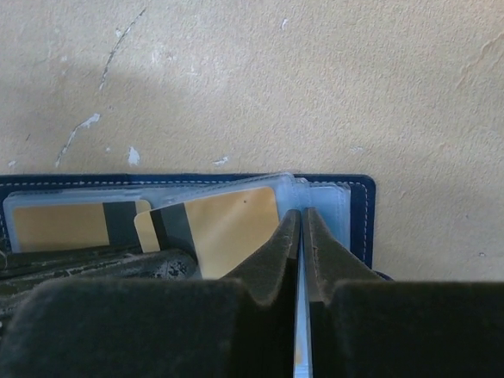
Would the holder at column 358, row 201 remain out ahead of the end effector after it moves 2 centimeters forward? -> No
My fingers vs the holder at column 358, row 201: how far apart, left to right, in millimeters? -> About 24 millimeters to the right, I think.
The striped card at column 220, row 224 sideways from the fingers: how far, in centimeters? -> Roughly 3.2 centimeters to the left for the striped card at column 220, row 224.
